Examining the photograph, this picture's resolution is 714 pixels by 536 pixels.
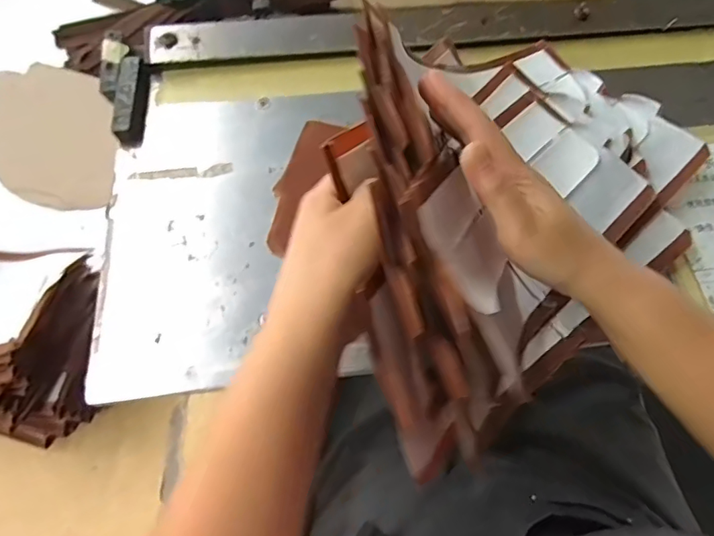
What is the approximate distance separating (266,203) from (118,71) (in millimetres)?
181

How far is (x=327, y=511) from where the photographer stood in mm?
466

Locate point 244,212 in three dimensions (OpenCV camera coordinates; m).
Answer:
(-0.084, -0.041, 0.386)

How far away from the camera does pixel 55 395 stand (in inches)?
15.65

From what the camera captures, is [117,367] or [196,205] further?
[196,205]

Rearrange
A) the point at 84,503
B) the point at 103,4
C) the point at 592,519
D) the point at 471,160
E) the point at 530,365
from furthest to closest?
the point at 103,4 → the point at 84,503 → the point at 592,519 → the point at 530,365 → the point at 471,160

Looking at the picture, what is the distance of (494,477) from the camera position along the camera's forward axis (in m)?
0.45

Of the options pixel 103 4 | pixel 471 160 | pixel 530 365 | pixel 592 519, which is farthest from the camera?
pixel 103 4

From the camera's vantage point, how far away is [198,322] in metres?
0.35

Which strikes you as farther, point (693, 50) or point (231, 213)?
point (693, 50)

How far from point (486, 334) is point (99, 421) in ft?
1.21

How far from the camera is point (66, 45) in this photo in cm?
64.6

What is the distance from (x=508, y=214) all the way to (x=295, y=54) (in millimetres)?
283

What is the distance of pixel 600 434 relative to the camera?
49.5 centimetres

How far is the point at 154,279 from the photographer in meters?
0.37

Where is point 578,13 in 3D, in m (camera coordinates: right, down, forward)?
(0.202, -0.231, 0.446)

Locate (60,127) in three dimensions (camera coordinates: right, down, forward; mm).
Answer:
(-333, -158, 595)

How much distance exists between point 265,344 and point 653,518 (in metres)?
0.41

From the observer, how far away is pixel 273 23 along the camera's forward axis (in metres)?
0.44

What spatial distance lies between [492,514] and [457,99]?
322mm

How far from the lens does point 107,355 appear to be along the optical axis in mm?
340

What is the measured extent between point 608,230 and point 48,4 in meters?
0.74

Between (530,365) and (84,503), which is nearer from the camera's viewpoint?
(530,365)
